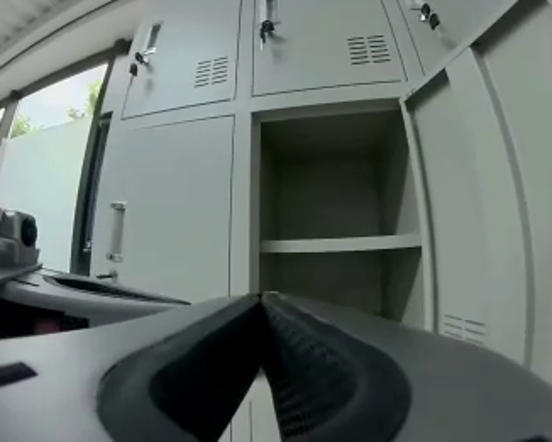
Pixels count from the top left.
Q1. In terms of distance to the camera, which is greater: the spot at pixel column 44, row 55 or the spot at pixel column 496, row 207?
A1. the spot at pixel column 44, row 55

Q2. depth from camera for the spot at pixel column 290, row 19
A2. 39.4 cm

Q3. How far away from the viewer does the spot at pixel column 480, row 56 sit?
A3. 20.4 cm

Q4. I'd like the distance from the camera to the spot at pixel column 473, row 212.
A4. 25.6 cm

Q5. Is the spot at pixel column 430, row 170 out past 10 cm from the camera? Return a boolean.
A5. true

